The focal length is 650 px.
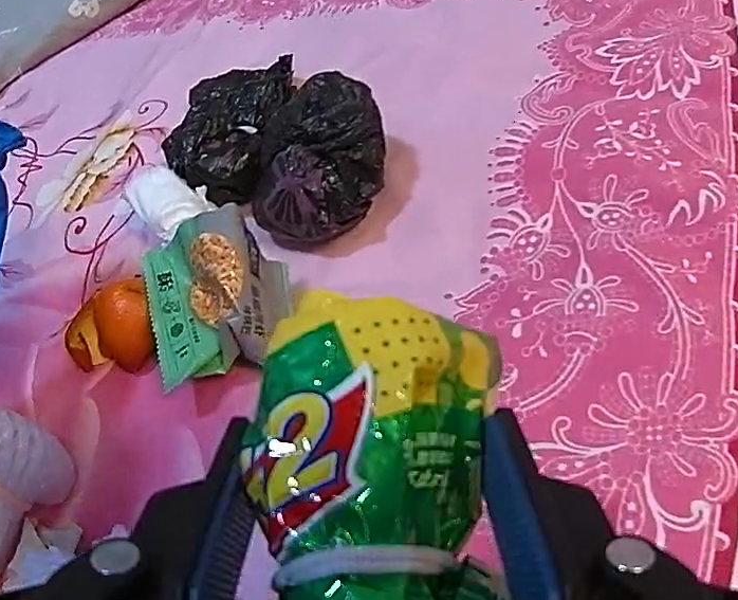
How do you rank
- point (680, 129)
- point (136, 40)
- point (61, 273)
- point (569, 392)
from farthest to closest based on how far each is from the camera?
point (136, 40) → point (61, 273) → point (680, 129) → point (569, 392)

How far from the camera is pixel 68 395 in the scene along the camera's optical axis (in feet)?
1.01

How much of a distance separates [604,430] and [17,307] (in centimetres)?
34.1

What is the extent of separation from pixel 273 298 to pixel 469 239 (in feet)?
0.31

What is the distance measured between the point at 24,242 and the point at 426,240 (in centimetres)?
29.0

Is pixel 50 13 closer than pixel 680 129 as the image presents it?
No

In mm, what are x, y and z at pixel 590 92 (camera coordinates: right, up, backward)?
(120, 111, -326)

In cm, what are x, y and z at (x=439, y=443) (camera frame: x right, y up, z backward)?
(1.1, -2.4, -10.4)

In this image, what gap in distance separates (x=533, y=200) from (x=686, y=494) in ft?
0.51

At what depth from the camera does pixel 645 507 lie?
0.632 ft

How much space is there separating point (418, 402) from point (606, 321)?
16.2 centimetres

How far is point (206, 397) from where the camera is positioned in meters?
0.28

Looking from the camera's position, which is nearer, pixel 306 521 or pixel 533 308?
pixel 306 521

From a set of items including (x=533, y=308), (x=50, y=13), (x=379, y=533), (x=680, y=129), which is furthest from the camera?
(x=50, y=13)

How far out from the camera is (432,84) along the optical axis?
372 millimetres

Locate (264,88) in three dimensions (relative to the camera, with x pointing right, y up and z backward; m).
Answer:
(-0.064, 0.129, -0.380)

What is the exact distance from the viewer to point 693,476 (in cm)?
19.5

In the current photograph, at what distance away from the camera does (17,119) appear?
52.9 cm

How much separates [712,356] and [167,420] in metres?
0.23

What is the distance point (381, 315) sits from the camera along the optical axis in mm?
114

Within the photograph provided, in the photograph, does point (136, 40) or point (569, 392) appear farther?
point (136, 40)

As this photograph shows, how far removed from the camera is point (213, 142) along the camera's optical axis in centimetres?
35.2

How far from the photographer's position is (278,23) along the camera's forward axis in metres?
0.48
